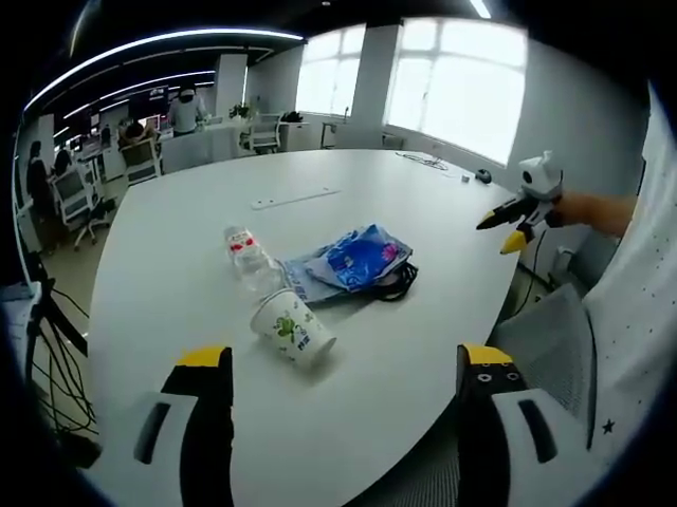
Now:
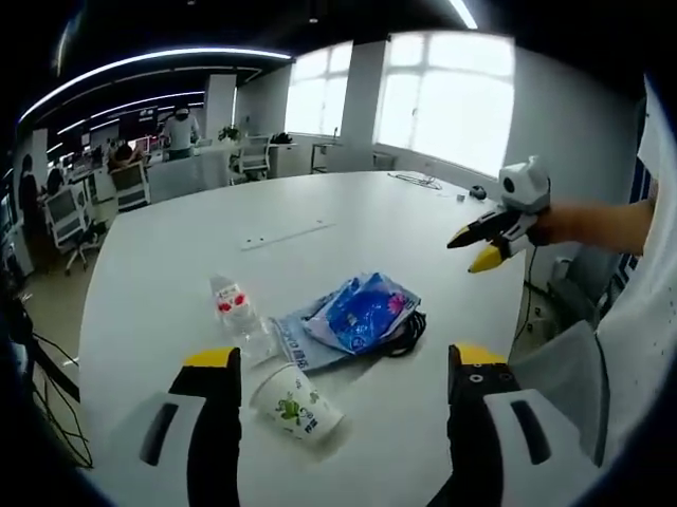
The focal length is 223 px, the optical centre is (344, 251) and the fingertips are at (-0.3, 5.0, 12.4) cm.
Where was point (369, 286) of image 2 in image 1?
[366, 236]
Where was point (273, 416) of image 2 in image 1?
[270, 335]
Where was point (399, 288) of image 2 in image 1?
[393, 240]
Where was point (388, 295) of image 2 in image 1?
[383, 244]
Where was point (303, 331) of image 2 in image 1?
[305, 272]
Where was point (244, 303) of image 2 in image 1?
[254, 245]
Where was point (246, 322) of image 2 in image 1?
[255, 260]
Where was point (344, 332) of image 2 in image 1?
[341, 270]
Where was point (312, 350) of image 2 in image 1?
[312, 287]
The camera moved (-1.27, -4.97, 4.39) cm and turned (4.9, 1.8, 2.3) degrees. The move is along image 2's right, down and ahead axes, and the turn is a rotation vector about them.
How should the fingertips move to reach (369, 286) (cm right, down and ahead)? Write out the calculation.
Match in image 1: (366, 236)
Lens distortion: small
Corrected for the turn = (366, 236) rotated by (-4.9, -1.8, -2.3) degrees = (359, 254)
Disparity in y = 254 - 286 = -32 px
Pixels from centre = 254 - 251 = 3 px
Depth = (focal length * move down - pixels from centre * move ahead) / disparity = (223 * (-4.97) - 3 * 4.39) / (-32) = (-1108.31 - 13.17) / (-32) = -1121.48 / (-32) = 35.0 cm
Right of the camera = (x - centre x) * depth / focal length = (369 - 344) * 35.0 / 223 = 3.9 cm
Down from the camera = (y - centre y) * depth / focal length = (286 - 251) * 35.0 / 223 = 5.5 cm
Offset = (right, down, depth) - fingertips = (3.9, 5.5, 35.0) - (-0.3, 5.0, 12.4) = (4.2, 0.5, 22.6) cm
Between the fingers? no
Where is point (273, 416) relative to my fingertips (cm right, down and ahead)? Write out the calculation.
Match in image 1: (270, 335)
Lens distortion: too large to triangulate
Estimated depth ≈ 16.7 cm
Right of the camera ≈ -7.0 cm
Down from the camera ≈ 16.2 cm
Offset = (right, down, depth) - fingertips = (-7.0, 16.2, 16.7) - (-0.3, 5.0, 12.4) = (-6.7, 11.2, 4.3) cm
Between the fingers? no
